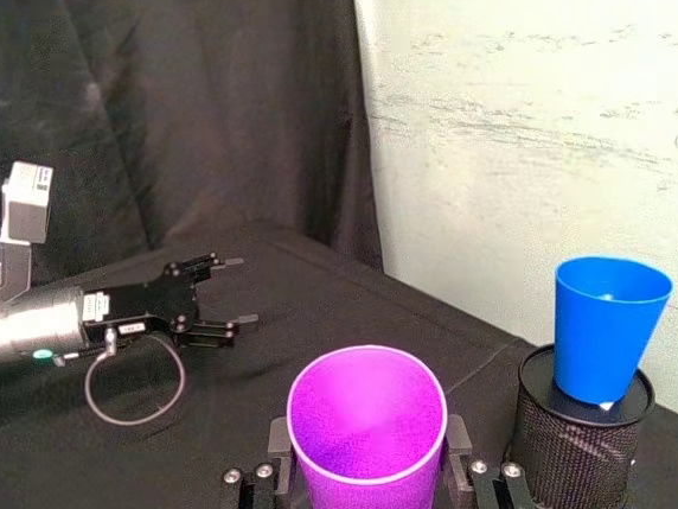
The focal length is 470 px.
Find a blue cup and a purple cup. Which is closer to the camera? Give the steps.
Blue cup: pixel (590, 304), depth ≈ 26.7 cm
Purple cup: pixel (366, 408), depth ≈ 18.1 cm
Comparison: 18.1 < 26.7
Closer: purple cup
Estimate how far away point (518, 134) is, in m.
0.736
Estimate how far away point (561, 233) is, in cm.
73.3
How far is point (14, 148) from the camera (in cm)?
70.2
